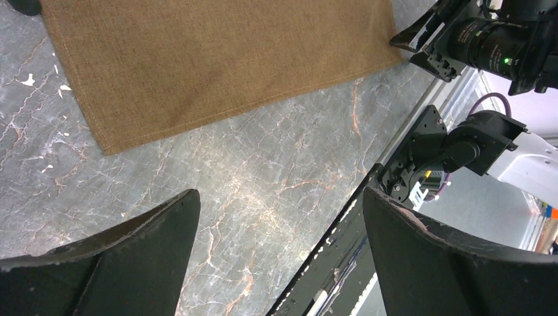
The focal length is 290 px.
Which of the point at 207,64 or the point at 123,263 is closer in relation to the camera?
the point at 123,263

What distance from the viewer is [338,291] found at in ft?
1.357

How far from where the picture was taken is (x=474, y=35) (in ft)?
1.162

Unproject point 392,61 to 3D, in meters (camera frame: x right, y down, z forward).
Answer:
(0.185, -0.166, 0.481)

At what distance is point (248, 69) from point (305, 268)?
273 mm

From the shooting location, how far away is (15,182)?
0.240 meters

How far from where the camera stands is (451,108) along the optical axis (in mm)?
569

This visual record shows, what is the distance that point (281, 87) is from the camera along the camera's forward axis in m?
0.371

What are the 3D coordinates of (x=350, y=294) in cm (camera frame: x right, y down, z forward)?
(10.0, 20.4, 42.5)

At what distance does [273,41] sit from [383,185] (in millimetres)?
277

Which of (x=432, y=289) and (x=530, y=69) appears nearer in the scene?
(x=432, y=289)

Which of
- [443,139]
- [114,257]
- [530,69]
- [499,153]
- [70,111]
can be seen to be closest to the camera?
[114,257]

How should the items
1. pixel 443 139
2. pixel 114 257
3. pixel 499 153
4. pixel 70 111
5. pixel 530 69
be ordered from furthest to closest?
pixel 443 139 > pixel 499 153 > pixel 530 69 > pixel 70 111 > pixel 114 257

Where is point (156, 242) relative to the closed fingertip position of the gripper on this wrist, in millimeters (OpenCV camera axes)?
(-42, 10, -52)

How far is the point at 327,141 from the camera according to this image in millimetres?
410

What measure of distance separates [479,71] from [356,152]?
0.418 m

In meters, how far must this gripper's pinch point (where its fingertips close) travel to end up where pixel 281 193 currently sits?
0.223

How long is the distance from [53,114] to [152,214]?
225 millimetres

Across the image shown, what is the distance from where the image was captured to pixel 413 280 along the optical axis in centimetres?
9.1

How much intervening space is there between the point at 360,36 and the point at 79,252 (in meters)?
0.464

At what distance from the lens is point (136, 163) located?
11.28 inches

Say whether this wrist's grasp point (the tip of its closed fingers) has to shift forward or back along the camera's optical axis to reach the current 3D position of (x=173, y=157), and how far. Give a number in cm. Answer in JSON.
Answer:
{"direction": "forward", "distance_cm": 15.5}

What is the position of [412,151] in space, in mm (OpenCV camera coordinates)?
(218, -12, 480)

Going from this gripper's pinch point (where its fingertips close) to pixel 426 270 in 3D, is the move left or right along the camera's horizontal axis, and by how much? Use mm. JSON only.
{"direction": "right", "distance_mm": 44}

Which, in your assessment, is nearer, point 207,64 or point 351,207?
point 207,64

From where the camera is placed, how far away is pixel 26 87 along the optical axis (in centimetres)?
24.4

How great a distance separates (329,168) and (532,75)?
0.254 m
